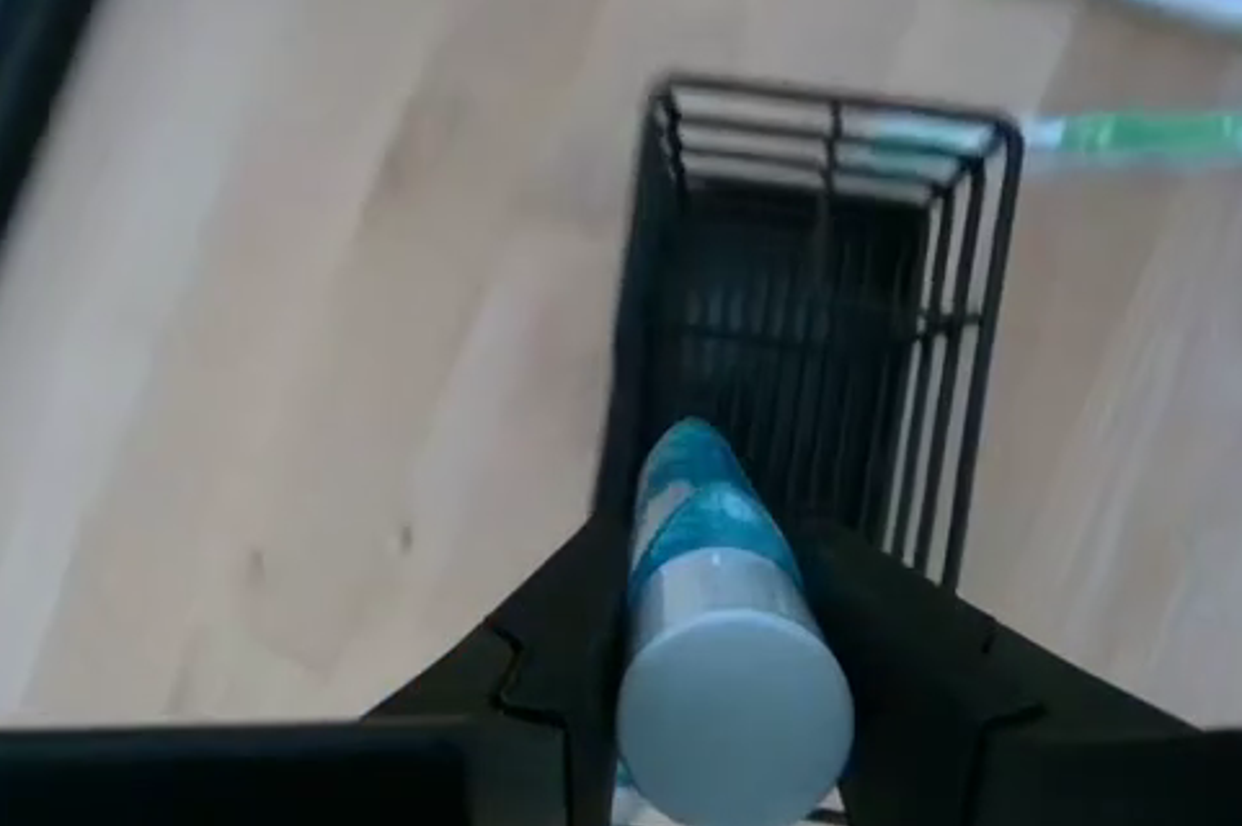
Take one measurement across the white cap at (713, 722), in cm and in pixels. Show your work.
Real size: about 2.0 cm
Endpoints: (618, 722), (850, 722)
Apparent size = 850 - 618 = 232 px
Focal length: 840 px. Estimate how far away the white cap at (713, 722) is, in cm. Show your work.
Distance = focal length * real size / apparent size = 840 * 2.0 / 232 = 7.2 cm
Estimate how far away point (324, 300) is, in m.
0.271
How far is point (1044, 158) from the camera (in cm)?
25.5
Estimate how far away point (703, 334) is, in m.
0.252
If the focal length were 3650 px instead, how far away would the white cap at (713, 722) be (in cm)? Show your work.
Distance = focal length * real size / apparent size = 3650 * 2.0 / 232 = 31.5 cm
